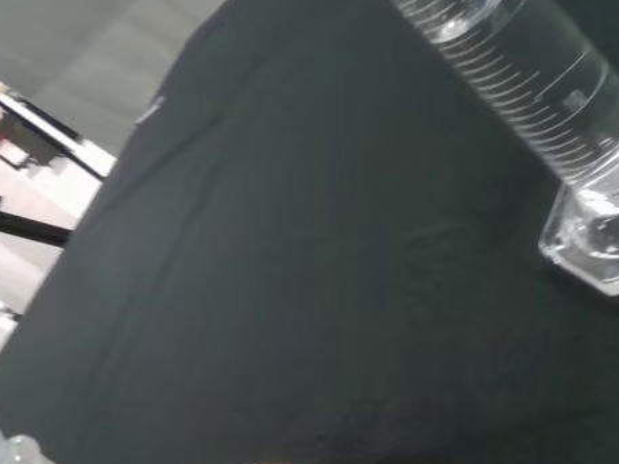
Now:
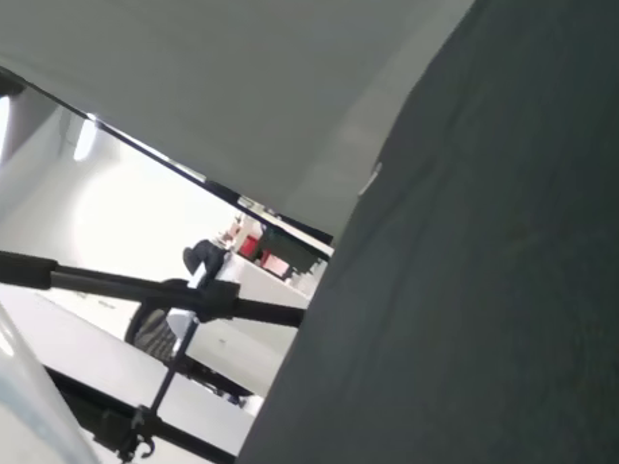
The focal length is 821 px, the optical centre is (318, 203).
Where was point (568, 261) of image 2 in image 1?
[343, 261]
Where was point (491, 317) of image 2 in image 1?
[272, 293]
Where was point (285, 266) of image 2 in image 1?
[22, 155]
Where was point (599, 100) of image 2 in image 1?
[380, 120]
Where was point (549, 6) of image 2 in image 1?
[344, 0]
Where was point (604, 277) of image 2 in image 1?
[371, 283]
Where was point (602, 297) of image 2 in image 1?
[368, 300]
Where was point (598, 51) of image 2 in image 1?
[383, 71]
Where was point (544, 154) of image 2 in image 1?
[329, 153]
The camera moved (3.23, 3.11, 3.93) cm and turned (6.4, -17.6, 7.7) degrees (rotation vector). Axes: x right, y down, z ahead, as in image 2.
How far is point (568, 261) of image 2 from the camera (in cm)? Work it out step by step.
Same point in image 1: (343, 261)
Lens distortion: small
Without the rotation = (343, 261) rotated by (-6.4, 17.6, -7.7) degrees = (623, 339)
Disparity in y = 339 - 261 = 78 px
Pixels from centre = 339 - 203 = 136 px
Depth = (focal length * move down - pixels from centre * move ahead) / disparity = (821 * 3.11 - 136 * 3.93) / 78 = (2553.31 - 534.48) / 78 = 2018.83 / 78 = 25.9 cm
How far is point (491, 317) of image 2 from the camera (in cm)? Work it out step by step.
Same point in image 1: (272, 293)
Lens distortion: small
Without the rotation = (272, 293) rotated by (-6.4, 17.6, -7.7) degrees = (550, 381)
Disparity in y = 381 - 317 = 64 px
Pixels from centre = 381 - 203 = 178 px
Depth = (focal length * move down - pixels from centre * move ahead) / disparity = (821 * 3.11 - 178 * 3.93) / 64 = (2553.31 - 699.54) / 64 = 1853.77 / 64 = 29.0 cm
